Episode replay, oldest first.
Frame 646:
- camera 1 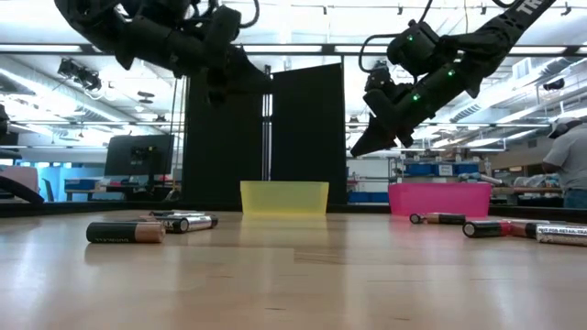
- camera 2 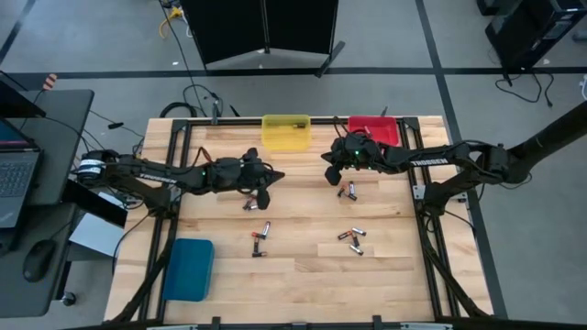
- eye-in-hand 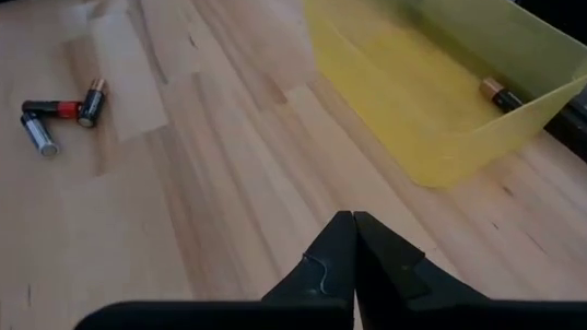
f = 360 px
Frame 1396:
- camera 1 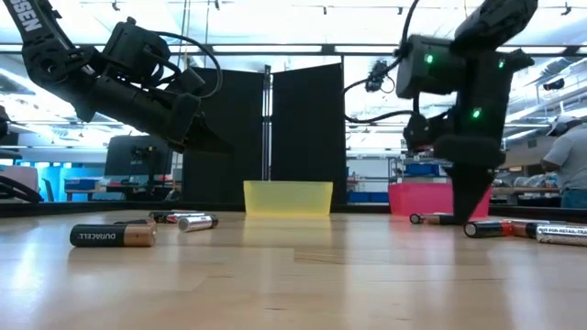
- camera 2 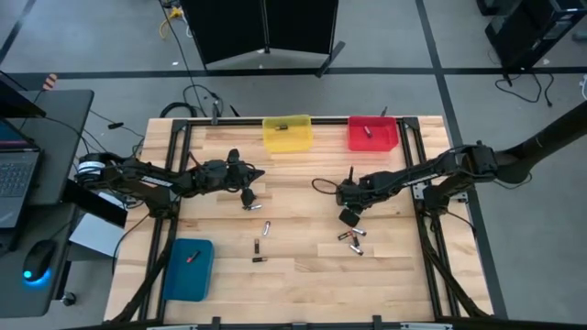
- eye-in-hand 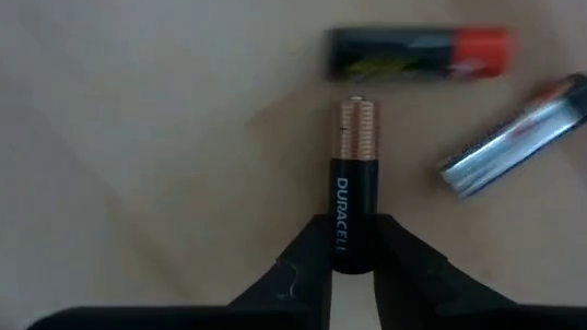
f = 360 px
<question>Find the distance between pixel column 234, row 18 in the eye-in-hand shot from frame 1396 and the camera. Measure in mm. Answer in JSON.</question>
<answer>{"estimate_mm": 103}</answer>
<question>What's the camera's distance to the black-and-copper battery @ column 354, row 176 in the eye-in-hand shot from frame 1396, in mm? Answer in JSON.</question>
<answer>{"estimate_mm": 92}</answer>
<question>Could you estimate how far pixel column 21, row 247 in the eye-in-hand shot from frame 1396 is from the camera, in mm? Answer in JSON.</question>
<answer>{"estimate_mm": 114}</answer>
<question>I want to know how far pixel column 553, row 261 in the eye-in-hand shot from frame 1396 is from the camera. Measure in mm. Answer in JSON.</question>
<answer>{"estimate_mm": 108}</answer>
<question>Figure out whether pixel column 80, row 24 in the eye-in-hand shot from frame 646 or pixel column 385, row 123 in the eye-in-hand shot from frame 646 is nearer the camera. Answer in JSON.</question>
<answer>{"estimate": "pixel column 385, row 123 in the eye-in-hand shot from frame 646"}</answer>
